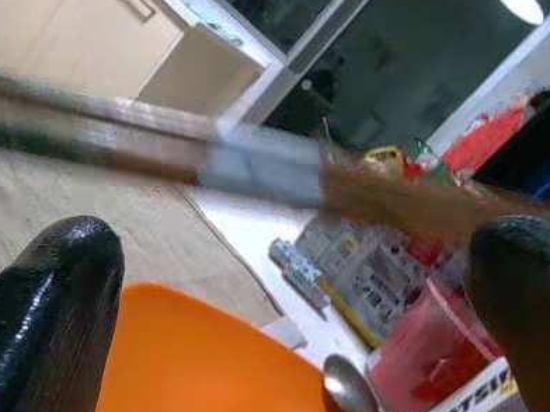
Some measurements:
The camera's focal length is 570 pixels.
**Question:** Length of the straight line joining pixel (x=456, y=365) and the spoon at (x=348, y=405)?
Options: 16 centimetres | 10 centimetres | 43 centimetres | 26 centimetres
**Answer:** 10 centimetres

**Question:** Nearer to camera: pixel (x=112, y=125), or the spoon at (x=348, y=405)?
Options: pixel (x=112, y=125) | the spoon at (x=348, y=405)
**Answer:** pixel (x=112, y=125)

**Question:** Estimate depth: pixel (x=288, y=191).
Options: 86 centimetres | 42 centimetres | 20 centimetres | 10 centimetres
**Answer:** 10 centimetres

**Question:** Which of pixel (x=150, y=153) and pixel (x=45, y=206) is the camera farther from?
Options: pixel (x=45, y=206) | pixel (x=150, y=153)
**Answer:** pixel (x=45, y=206)

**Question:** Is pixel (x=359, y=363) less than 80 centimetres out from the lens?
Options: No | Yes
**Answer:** Yes

